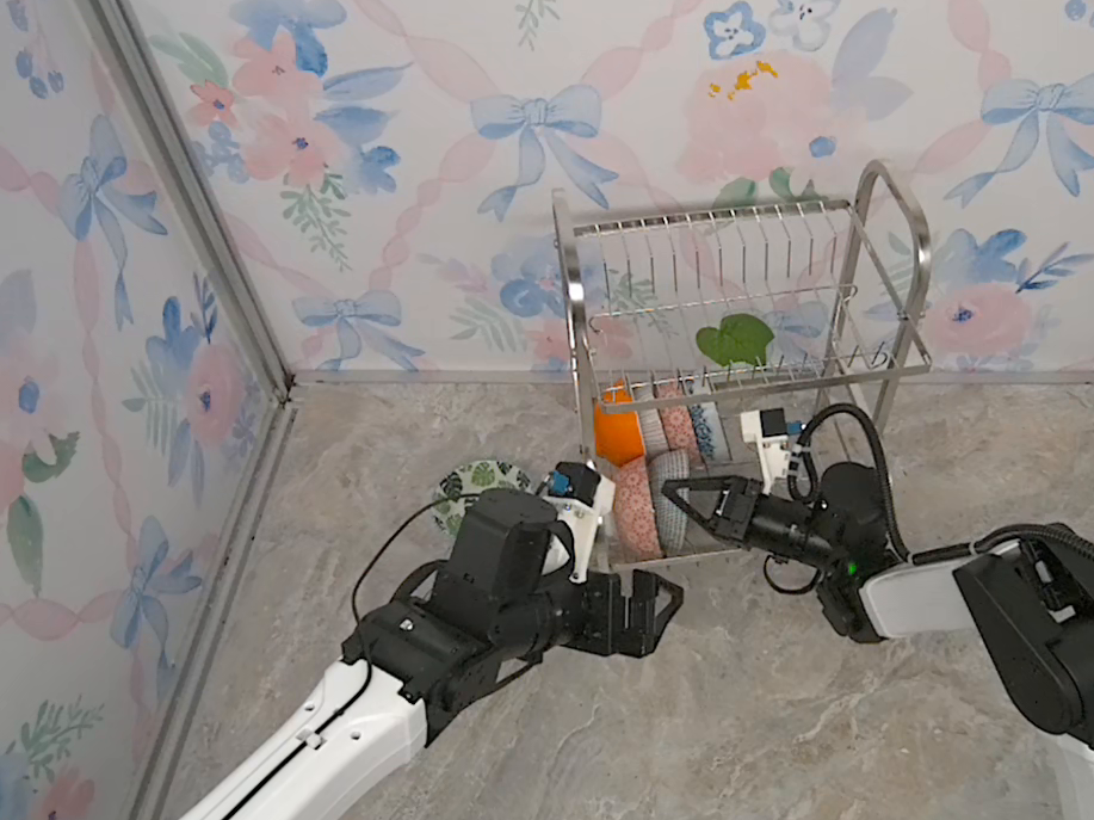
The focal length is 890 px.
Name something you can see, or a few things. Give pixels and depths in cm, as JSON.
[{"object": "green leaf pattern bowl", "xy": [455, 486], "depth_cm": 106.0}, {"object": "white bowl orange outside", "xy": [620, 442], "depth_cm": 100.9}, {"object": "green leaf-shaped dish", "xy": [739, 338], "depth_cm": 88.2}]
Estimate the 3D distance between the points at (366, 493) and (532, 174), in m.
0.437
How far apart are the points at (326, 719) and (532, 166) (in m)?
0.718
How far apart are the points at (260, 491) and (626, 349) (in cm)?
51.5
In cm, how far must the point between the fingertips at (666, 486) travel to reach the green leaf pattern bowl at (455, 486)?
27.9
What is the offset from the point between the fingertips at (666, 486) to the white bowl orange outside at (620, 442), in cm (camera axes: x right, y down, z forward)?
-5.0, -4.9, 7.5
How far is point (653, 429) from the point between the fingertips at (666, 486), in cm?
9.5
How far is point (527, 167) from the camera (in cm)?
103.0
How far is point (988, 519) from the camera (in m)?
1.089
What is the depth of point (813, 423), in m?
0.896
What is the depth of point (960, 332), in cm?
121.8
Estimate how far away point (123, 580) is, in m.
0.923
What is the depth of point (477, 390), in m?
1.222
